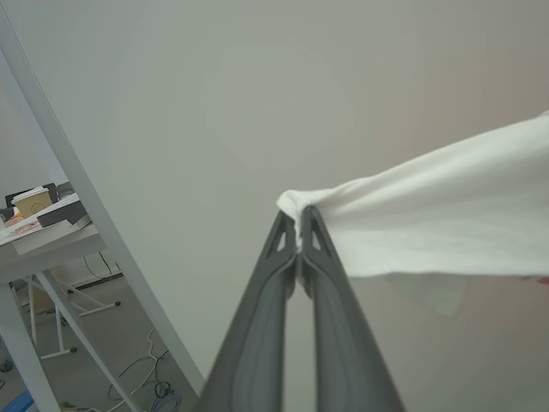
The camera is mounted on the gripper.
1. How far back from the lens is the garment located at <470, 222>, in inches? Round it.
About 5 inches.
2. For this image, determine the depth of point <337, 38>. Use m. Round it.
Estimated at 0.27 meters.
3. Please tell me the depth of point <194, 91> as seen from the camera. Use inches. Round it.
That's 11 inches.
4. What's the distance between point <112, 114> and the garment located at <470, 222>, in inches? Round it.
Around 11 inches, point to point.
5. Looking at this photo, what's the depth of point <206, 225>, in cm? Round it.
34 centimeters or so.
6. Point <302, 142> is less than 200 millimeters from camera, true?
no
